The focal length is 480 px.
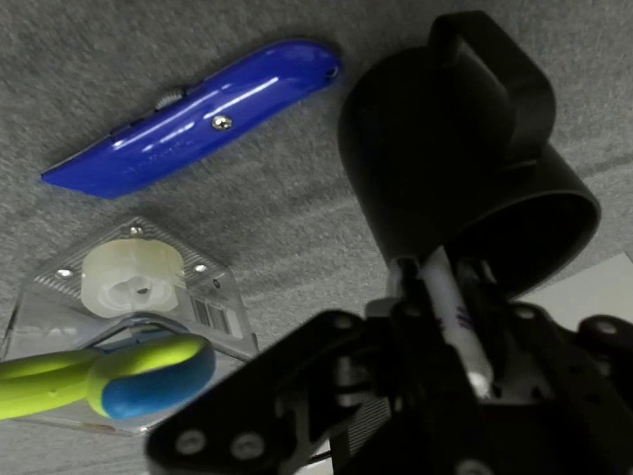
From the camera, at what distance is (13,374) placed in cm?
16.9

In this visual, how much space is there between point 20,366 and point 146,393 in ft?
0.203

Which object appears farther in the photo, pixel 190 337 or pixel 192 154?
pixel 192 154

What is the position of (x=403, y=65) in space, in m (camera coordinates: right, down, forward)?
(0.040, -0.078, 0.219)

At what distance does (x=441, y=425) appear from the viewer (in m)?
0.077

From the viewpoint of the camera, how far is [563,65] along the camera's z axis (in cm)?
25.9

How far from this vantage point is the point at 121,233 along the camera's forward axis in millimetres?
279

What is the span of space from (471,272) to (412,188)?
4.1 cm

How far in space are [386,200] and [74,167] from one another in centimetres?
14.3

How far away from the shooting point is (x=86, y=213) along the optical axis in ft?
0.869

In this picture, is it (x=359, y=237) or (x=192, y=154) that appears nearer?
(x=192, y=154)

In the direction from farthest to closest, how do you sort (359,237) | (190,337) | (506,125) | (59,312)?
(359,237) > (59,312) > (190,337) > (506,125)

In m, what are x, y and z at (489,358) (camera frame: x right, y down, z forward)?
(0.051, 0.036, 0.138)

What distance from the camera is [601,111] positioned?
11.71 inches

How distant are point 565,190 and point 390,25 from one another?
0.364 feet

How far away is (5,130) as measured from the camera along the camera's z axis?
8.56 inches

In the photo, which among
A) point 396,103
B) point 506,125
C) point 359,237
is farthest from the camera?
point 359,237

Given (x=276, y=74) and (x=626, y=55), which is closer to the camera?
(x=276, y=74)

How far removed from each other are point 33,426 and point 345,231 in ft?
1.104

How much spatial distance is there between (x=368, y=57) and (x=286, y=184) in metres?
0.088

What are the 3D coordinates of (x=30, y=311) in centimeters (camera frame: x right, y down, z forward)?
(-16.4, 4.2, 29.3)

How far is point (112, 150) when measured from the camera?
0.225 metres

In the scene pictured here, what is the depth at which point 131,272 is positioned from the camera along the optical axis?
0.921 ft
